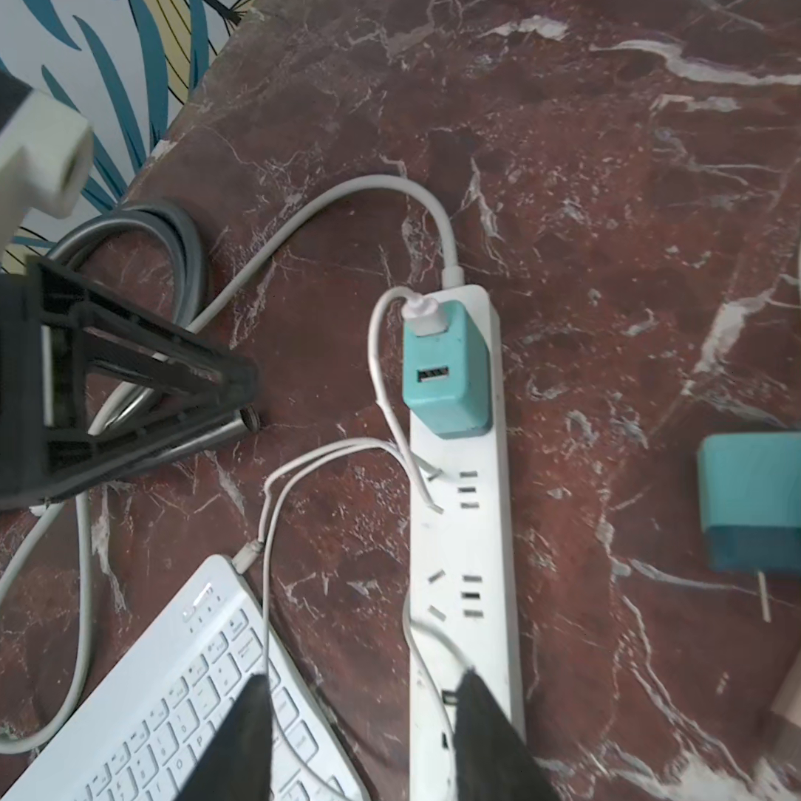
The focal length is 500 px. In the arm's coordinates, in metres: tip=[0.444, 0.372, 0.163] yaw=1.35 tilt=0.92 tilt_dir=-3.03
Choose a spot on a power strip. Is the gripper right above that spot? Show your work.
Power strip: pixel (462, 559)
Spot straight below the gripper: (491, 665)
Gap right in the image ≈ -0.004 m
Gap up in the image ≈ 0.039 m
Image right, in the arm's axes = (cos(yaw), sin(yaw)) = (cos(1.35), sin(1.35)) = (0.219, 0.976)
Image up, in the arm's axes = (-sin(yaw), cos(yaw)) = (-0.976, 0.219)
Move = gap right × image right + gap up × image up = -0.004 × (0.219, 0.976) + 0.039 × (-0.976, 0.219) = (-0.039, 0.005) m
Goal = tip + move = (0.444, 0.372) + (-0.039, 0.005) = (0.405, 0.377) m
Length of the move = √((-0.039)² + 0.005²) = 0.039 m
Lined up (within 0.02 m)? 0.039 ≥ 0.02, so no
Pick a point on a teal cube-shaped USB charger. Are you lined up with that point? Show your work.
Teal cube-shaped USB charger: pixel (753, 469)
Spot straight below the gripper: (491, 665)
Gap right in the image ≈ 0.103 m
Gap up in the image ≈ 0.063 m
Image right, in the arm's axes = (cos(yaw), sin(yaw)) = (cos(1.35), sin(1.35)) = (0.219, 0.976)
Image up, in the arm's axes = (-sin(yaw), cos(yaw)) = (-0.976, 0.219)
Move = gap right × image right + gap up × image up = 0.103 × (0.219, 0.976) + 0.063 × (-0.976, 0.219) = (-0.039, 0.114) m
Goal = tip + move = (0.444, 0.372) + (-0.039, 0.114) = (0.405, 0.486) m
Length of the move = √((-0.039)² + 0.114²) = 0.120 m
Lined up (within 0.02 m)? 0.120 ≥ 0.02, so no
